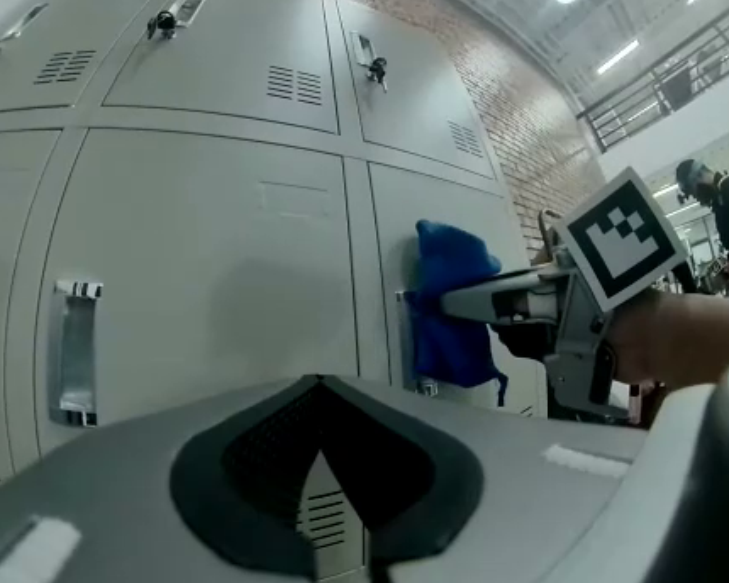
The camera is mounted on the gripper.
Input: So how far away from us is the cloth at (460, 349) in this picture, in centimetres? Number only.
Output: 23
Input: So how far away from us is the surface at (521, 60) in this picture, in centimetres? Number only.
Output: 307
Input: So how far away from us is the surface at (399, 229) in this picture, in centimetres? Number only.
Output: 27
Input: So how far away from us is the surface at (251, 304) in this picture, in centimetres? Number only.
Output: 19
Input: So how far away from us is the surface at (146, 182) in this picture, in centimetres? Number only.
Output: 15
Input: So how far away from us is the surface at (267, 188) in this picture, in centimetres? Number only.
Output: 21
